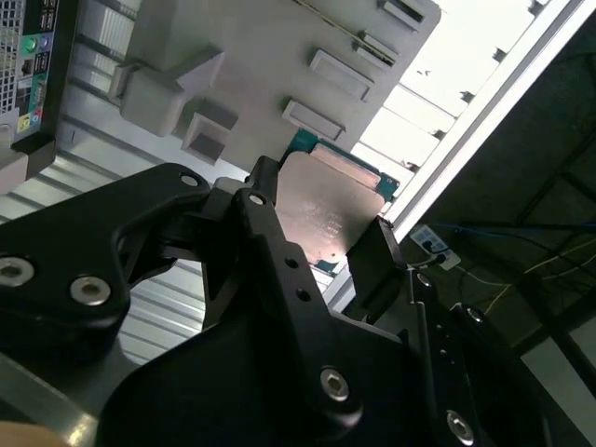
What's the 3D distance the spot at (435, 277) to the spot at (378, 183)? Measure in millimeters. 1459 millimeters
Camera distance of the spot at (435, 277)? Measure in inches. 58.2 inches
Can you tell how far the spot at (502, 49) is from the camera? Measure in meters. 0.311 meters
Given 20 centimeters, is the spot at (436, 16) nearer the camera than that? No
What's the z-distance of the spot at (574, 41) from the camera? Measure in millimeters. 1026 millimeters
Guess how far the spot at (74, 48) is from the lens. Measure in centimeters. 32.3 centimeters
